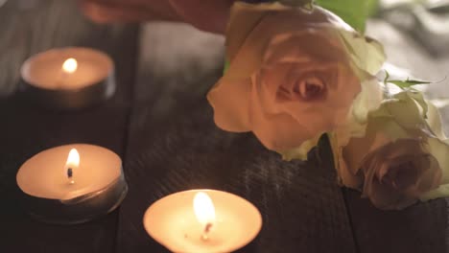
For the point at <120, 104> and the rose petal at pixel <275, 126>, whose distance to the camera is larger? the point at <120, 104>
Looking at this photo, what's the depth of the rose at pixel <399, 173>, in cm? roughly 38.0 cm
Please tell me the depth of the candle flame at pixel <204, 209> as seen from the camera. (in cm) roughly 36.5 cm
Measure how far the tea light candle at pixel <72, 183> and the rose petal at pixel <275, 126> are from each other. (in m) roughly 0.084 m
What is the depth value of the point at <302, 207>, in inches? roughly 15.3 in
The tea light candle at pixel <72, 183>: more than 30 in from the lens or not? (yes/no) no
